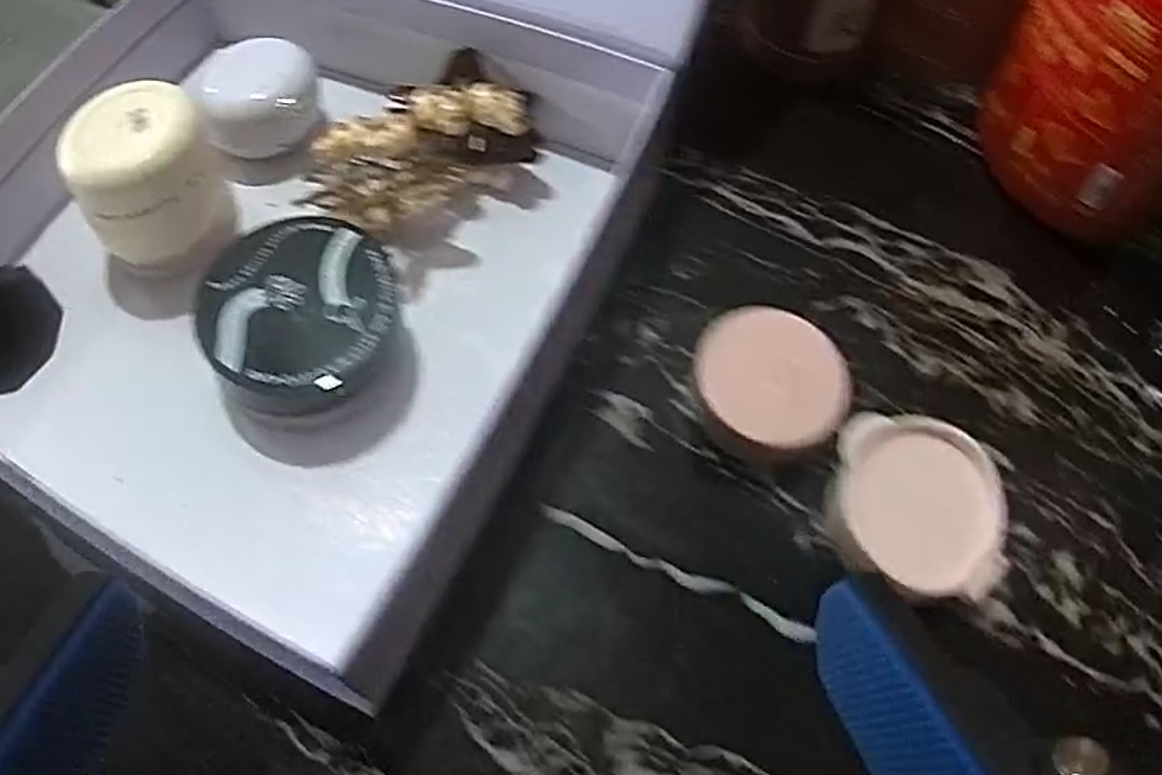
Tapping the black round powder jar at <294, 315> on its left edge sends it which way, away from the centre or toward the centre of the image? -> Toward the centre
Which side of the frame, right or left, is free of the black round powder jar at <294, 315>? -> Right
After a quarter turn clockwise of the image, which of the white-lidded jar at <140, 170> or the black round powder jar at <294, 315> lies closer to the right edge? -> The white-lidded jar
